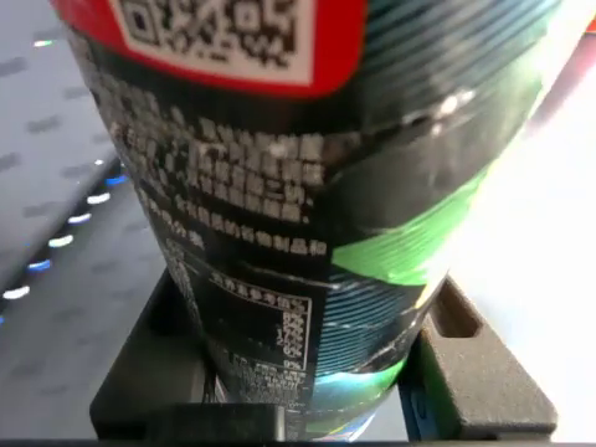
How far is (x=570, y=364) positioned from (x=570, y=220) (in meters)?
0.086

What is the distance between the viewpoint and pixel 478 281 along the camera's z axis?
0.206 metres

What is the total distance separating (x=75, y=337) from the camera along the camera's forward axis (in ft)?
0.584

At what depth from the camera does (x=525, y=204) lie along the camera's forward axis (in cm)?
24.0

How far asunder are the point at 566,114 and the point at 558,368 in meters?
0.194

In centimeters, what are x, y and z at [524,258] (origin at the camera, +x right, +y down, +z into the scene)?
(11.5, 1.8, 21.5)

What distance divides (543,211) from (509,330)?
82 mm

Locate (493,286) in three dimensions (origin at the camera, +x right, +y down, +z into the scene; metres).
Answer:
(0.095, 0.031, 0.205)

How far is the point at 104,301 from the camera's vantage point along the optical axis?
188mm

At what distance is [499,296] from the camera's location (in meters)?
0.201

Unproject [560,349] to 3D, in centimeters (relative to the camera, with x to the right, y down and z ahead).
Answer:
(11.4, 5.5, 18.4)

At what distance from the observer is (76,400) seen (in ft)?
0.594

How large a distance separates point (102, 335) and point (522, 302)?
20.1cm

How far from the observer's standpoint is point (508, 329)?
0.190 meters

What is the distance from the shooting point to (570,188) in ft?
0.808

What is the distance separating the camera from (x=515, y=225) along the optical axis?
0.753ft
